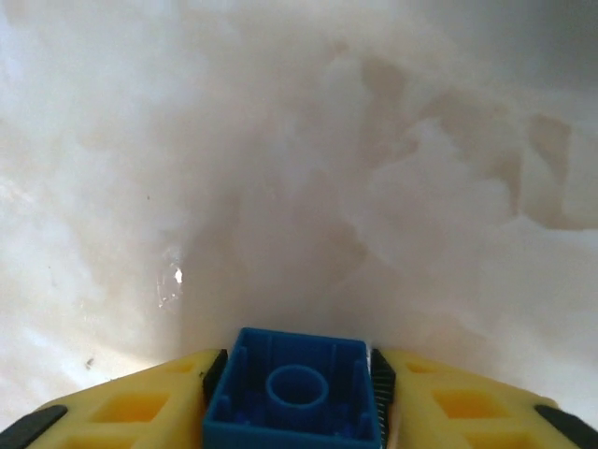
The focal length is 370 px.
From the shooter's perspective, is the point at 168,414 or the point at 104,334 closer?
the point at 168,414

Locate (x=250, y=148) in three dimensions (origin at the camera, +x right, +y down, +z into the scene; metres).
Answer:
(-0.010, -0.017, 0.079)

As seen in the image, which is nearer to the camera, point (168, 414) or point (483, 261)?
point (168, 414)

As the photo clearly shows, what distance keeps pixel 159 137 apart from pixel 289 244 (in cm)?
3.7

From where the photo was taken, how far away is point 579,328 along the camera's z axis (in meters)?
0.086

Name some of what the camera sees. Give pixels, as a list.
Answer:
- blue lego (295, 398)

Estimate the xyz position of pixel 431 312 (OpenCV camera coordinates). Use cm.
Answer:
(3.2, 2.0, 8.7)

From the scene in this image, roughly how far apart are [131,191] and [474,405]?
8.5 cm

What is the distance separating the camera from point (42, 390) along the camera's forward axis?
103 mm

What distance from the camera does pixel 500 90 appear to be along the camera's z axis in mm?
73

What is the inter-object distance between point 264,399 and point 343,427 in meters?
0.020

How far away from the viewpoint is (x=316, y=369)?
91 millimetres

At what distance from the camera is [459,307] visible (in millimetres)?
87

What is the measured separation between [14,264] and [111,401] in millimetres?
51

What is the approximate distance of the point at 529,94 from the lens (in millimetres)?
72

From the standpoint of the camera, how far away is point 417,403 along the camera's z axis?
2.52 inches

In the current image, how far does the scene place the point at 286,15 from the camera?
72 mm

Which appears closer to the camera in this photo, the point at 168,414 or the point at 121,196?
the point at 168,414
